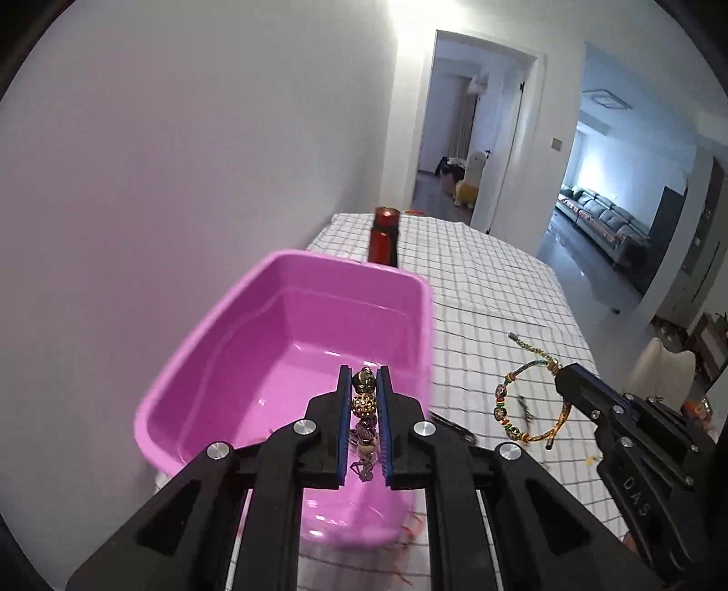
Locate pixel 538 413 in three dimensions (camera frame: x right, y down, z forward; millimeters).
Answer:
(333, 211, 429)

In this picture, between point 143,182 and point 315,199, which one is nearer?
point 143,182

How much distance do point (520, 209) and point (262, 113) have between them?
2142 millimetres

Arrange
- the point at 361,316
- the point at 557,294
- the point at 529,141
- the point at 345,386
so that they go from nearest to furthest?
1. the point at 345,386
2. the point at 361,316
3. the point at 557,294
4. the point at 529,141

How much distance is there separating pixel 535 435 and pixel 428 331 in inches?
12.68

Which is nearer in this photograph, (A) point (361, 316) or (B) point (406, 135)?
(A) point (361, 316)

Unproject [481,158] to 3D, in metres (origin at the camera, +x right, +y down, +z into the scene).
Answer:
(1.582, -1.958, 3.166)

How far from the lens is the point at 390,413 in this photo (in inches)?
3.41

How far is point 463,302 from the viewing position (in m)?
0.677

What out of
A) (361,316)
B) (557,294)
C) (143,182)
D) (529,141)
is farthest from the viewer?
(529,141)

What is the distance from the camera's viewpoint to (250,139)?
0.420 m

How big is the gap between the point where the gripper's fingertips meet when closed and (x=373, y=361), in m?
0.372

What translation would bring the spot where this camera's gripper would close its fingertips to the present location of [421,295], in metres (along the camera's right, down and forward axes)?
(0.077, -0.046, 0.239)

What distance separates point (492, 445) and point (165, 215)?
23.61 inches

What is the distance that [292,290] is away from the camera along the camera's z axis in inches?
17.65

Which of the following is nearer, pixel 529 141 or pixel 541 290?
pixel 541 290

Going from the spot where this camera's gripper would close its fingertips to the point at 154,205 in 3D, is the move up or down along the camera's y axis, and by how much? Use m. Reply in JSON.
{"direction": "up", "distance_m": 0.161}

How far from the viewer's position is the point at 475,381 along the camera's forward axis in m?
0.486

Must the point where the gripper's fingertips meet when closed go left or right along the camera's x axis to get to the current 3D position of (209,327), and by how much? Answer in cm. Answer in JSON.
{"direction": "left", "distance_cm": 17.5}

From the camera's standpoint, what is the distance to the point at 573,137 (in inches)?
56.38

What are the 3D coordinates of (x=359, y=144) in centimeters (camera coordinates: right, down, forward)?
(-2.3, -74.9, 116.2)

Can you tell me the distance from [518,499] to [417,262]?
0.793 m

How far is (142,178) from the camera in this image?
0.231 meters

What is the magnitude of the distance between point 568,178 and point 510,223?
5.539m

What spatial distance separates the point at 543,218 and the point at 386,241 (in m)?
2.012

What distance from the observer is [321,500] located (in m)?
0.300

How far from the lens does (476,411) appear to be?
17.01 inches
